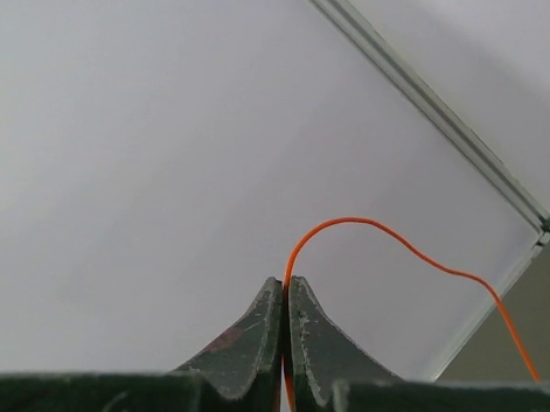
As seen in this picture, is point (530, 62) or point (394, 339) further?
point (394, 339)

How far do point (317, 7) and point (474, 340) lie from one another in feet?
1.972

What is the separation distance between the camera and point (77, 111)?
2.170ft

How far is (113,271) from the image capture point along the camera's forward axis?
0.710 m

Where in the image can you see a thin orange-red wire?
(392,232)

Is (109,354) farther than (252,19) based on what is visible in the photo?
Yes

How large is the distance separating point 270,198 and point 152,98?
0.756 feet

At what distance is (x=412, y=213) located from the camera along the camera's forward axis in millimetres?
785

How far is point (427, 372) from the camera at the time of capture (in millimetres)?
796

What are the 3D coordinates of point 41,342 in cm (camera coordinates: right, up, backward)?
(-35.9, -21.0, -71.0)

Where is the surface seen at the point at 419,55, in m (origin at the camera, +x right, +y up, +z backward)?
(0.214, 0.222, -0.671)

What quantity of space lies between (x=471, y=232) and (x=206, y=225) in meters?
0.474

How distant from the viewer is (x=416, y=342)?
834mm

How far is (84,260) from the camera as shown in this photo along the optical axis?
27.53 inches

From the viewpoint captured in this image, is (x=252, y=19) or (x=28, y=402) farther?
(x=252, y=19)

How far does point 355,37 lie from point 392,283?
41.6 cm

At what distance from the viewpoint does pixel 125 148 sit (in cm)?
68.2

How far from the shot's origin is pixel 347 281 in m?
0.786
